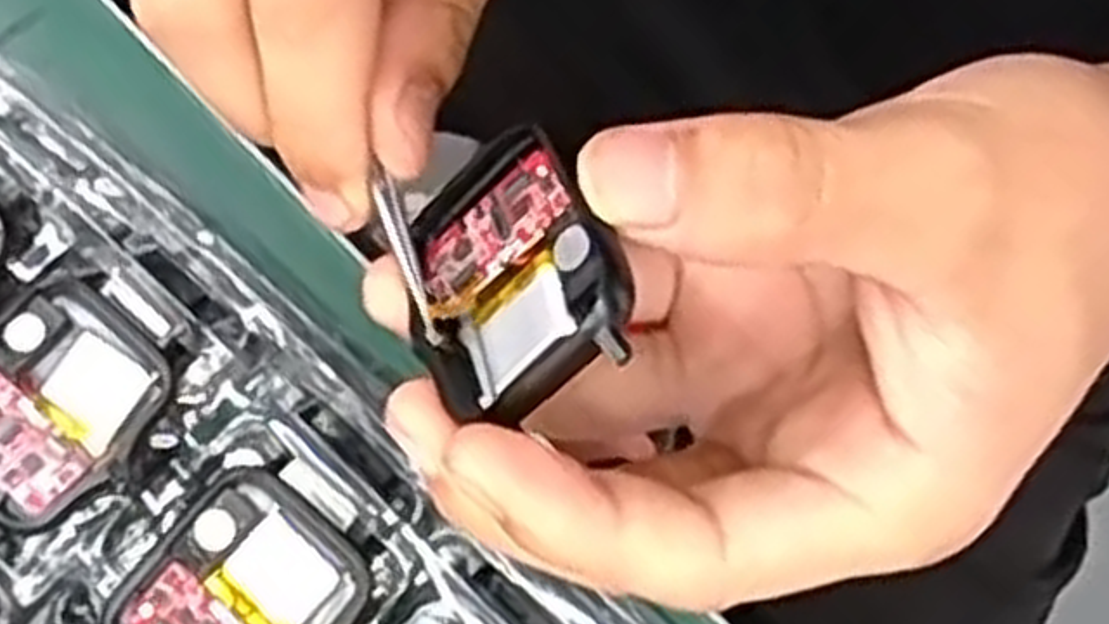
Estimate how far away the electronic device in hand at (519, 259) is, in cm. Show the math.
Edge pixels: (487, 141), (622, 362)
Actual size ≈ 4.1 cm
Size in the image = √((622 − 487)² + (362 − 141)²) = 259 px
Focal length ≈ 1340 px
Depth = focal length × actual size / size in the image = 1340 × 4.1 / 259 = 21.2 cm
